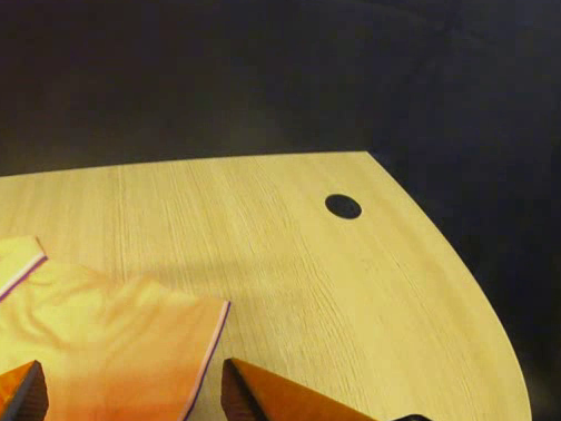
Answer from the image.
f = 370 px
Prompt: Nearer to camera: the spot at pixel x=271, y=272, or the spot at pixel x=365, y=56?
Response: the spot at pixel x=271, y=272

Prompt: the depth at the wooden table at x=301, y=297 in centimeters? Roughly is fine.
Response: about 35 cm

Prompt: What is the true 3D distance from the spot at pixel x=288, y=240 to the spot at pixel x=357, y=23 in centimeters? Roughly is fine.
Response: about 34 cm

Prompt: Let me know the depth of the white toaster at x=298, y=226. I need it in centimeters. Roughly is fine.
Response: This image doesn't seem to have a white toaster in it.

